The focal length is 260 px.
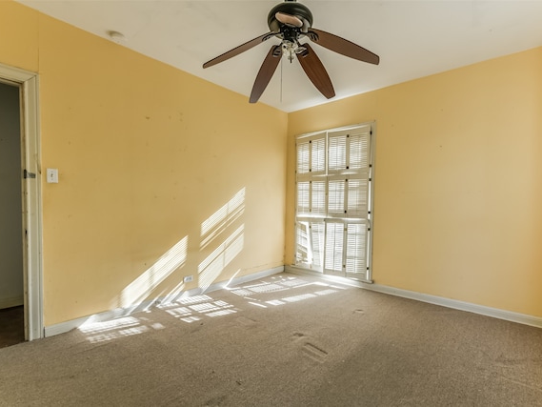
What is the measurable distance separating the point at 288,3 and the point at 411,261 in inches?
121

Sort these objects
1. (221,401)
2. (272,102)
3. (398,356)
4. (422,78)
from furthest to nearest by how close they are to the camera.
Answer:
(272,102) → (422,78) → (398,356) → (221,401)

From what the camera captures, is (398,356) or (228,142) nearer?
(398,356)

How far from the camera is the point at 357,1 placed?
6.52 ft

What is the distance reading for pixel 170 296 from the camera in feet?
10.4

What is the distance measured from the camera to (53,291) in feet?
7.86

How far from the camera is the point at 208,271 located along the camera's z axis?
3542 millimetres

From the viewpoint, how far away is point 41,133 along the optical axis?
231 cm

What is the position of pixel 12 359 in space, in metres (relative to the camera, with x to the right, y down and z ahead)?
(-1.92, 1.17, 2.05)

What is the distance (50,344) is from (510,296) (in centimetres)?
431

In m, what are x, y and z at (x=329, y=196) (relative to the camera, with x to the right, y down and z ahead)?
(0.91, -0.10, 4.03)

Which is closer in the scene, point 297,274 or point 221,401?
point 221,401

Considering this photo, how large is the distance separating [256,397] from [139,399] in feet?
2.33

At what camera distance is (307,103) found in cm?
416

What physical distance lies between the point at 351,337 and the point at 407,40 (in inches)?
111

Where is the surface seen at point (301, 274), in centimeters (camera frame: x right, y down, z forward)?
(53, 119, 442)

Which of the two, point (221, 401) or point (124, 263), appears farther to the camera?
point (124, 263)

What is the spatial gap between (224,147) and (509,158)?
3310mm

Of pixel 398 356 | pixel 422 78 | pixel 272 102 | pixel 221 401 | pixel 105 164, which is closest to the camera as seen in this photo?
pixel 221 401

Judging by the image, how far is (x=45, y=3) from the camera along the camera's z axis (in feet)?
7.14

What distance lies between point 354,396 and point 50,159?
2.99 m

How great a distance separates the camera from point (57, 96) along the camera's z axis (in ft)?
7.82

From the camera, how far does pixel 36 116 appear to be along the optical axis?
2.28 m
